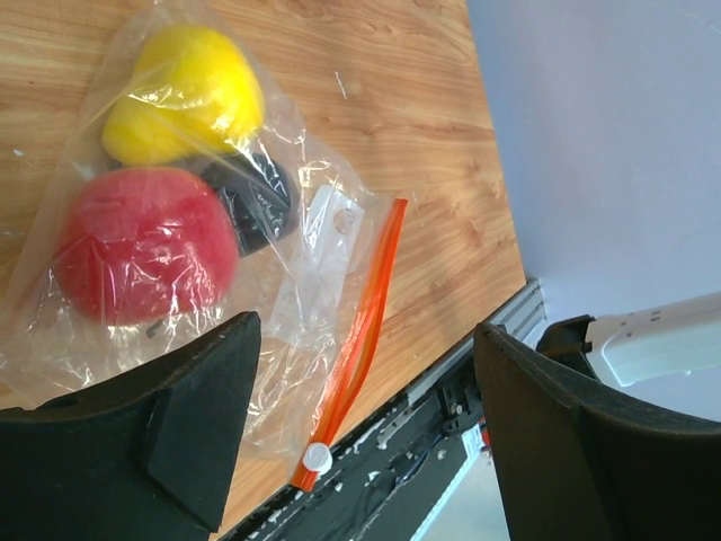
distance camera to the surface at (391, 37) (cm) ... 49.8
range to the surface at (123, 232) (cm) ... 17.0
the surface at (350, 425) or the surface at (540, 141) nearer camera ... surface at (350, 425)
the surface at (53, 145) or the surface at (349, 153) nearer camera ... surface at (53, 145)
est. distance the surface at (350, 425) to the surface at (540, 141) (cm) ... 59.3
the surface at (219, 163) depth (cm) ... 22.9
